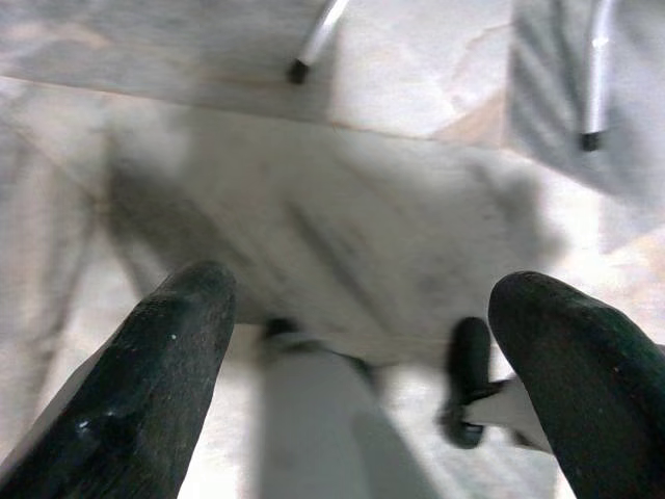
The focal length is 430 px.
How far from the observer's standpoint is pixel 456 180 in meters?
0.665

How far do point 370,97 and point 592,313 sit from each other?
2.088 ft

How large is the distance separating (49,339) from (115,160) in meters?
0.271

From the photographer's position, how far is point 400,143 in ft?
2.157

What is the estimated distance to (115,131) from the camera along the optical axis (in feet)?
1.999

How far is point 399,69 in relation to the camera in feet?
2.187

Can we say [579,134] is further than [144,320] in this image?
Yes

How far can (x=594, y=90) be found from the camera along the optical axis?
25.97 inches

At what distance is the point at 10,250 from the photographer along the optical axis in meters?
0.589

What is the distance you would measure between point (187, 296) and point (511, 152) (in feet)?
2.290

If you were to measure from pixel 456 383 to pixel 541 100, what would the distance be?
48.0 cm

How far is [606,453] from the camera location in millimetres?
65

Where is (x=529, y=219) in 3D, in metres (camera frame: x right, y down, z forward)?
(0.312, -0.048, 0.681)

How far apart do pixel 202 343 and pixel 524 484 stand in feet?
2.425

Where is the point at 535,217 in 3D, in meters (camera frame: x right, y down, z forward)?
(0.323, -0.051, 0.681)

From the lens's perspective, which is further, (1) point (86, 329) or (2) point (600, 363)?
(1) point (86, 329)

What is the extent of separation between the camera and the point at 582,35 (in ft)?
2.306

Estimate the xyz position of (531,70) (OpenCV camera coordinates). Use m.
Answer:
(0.323, -0.298, 0.693)

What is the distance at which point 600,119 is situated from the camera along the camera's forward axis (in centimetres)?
67.0

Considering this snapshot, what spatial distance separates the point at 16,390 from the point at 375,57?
2.359 feet

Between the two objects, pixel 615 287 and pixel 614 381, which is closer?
pixel 614 381
